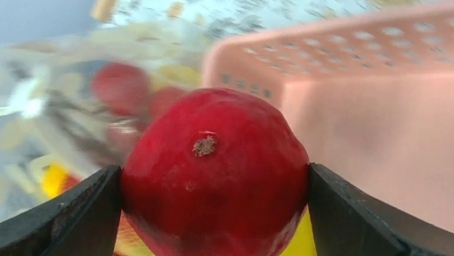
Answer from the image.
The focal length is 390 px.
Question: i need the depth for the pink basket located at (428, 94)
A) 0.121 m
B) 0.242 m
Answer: B

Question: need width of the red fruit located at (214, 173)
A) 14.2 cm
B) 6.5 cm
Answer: B

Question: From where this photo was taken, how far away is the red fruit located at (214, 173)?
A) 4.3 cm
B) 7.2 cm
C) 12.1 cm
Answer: C

